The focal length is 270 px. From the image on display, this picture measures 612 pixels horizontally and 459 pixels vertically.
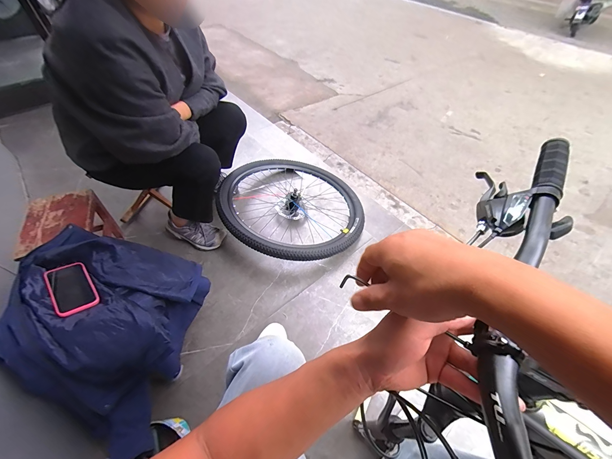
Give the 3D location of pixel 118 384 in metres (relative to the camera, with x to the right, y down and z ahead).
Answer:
(-0.451, 0.374, 0.650)

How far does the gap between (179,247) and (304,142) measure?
1.222 meters

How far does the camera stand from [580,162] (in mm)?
1927

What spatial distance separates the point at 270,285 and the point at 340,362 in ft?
2.500

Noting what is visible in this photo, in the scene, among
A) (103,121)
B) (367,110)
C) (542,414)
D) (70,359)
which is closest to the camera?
(542,414)

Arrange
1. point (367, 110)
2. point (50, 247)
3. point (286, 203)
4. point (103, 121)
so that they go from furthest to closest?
point (367, 110)
point (286, 203)
point (50, 247)
point (103, 121)

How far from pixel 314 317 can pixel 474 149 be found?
6.100 feet

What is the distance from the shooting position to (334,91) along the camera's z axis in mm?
2444

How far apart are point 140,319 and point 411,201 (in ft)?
5.007

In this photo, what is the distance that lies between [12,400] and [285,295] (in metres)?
0.708

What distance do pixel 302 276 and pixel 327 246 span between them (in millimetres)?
157

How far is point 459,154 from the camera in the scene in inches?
77.82

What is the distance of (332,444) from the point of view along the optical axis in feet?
2.459

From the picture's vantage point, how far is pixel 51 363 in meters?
0.594

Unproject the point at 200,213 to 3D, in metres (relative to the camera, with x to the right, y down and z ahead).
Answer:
(-0.391, -0.058, 0.998)

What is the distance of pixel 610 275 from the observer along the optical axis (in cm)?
139.7

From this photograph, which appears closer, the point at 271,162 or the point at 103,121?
the point at 103,121

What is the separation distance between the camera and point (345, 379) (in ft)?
0.950

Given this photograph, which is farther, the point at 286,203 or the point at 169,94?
the point at 286,203

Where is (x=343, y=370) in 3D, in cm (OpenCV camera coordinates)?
(4.0, 15.2, 29.1)

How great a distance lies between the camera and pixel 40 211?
34.66 inches

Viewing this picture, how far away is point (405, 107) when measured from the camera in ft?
7.591

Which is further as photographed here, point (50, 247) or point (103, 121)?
point (50, 247)
